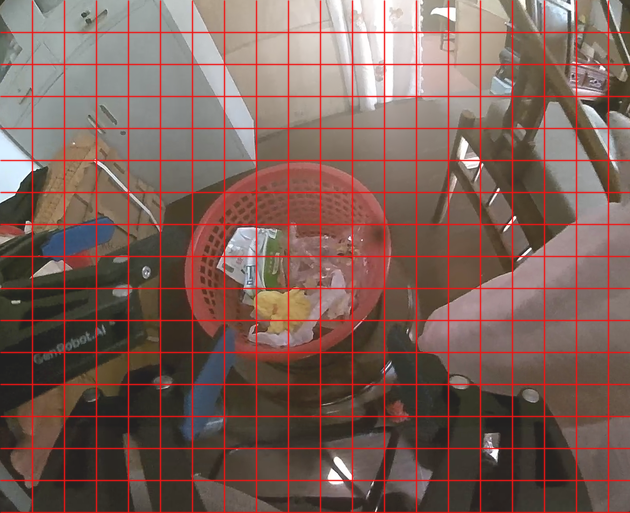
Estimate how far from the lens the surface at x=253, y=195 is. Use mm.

308 mm

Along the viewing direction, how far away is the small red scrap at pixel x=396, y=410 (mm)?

617 mm

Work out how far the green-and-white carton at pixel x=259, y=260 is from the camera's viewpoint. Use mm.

272 mm

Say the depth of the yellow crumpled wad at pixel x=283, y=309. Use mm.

253 mm

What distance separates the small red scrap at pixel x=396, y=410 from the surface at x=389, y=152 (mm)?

977 mm

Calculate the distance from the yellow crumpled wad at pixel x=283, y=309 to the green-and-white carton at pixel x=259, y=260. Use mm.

57 mm

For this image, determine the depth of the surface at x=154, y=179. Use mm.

989 mm

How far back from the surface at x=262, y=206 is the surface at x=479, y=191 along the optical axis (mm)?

201 mm

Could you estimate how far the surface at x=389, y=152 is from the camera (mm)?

1063 mm

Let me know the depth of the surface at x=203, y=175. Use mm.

1062 mm

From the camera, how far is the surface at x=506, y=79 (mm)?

1086 mm

